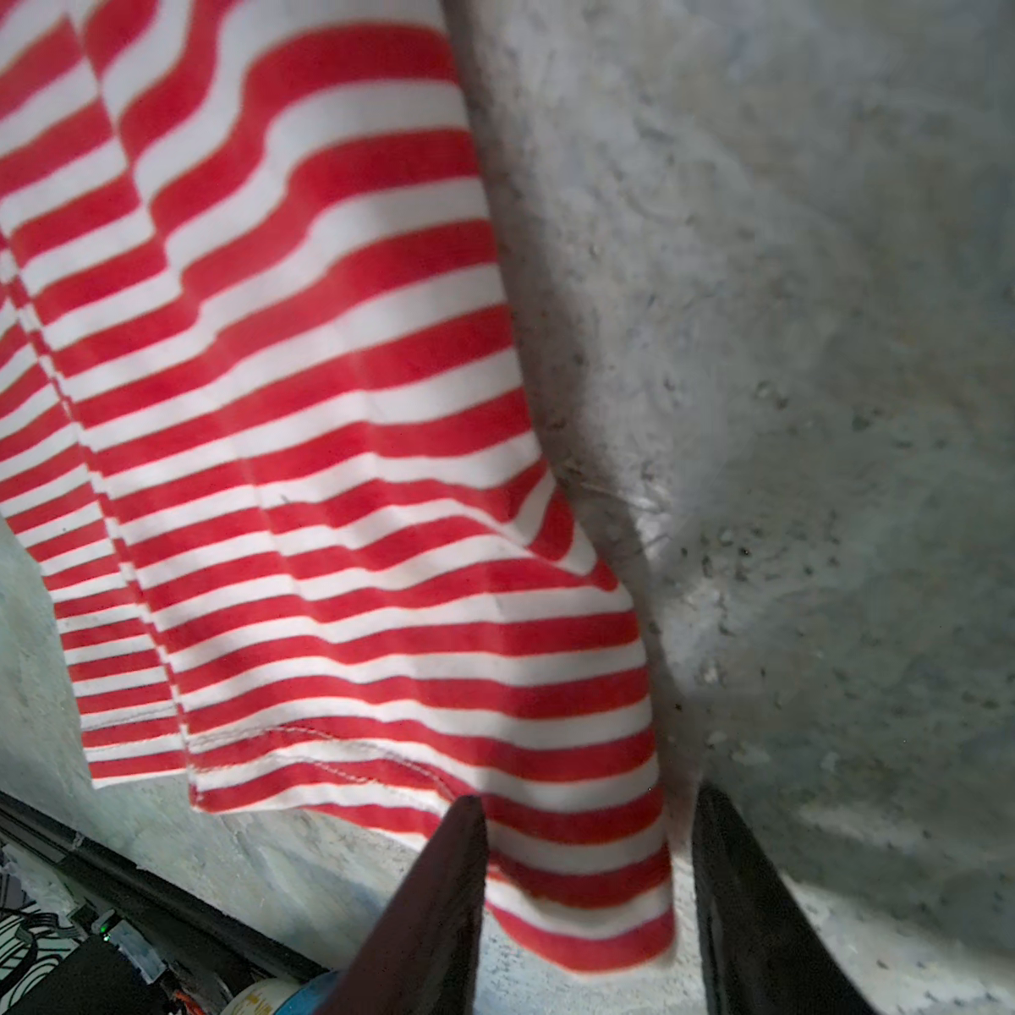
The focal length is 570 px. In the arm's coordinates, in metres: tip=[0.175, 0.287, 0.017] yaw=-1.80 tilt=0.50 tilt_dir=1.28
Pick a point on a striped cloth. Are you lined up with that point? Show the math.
Striped cloth: pixel (156, 205)
Spot straight below the gripper: (578, 826)
Gap right in the image ≈ -0.063 m
Gap up in the image ≈ 0.087 m
Image right, in the arm's axes = (cos(yaw), sin(yaw)) = (cos(-1.80), sin(-1.80)) = (-0.227, -0.974)
Image up, in the arm's axes = (-sin(yaw), cos(yaw)) = (0.974, -0.227)
Move = gap right × image right + gap up × image up = -0.063 × (-0.227, -0.974) + 0.087 × (0.974, -0.227) = (0.099, 0.042) m
Goal = tip + move = (0.175, 0.287) + (0.099, 0.042) = (0.274, 0.329) m
Length of the move = √(0.099² + 0.042²) = 0.108 m
Lined up (within 0.02 m)? 0.108 ≥ 0.02, so no
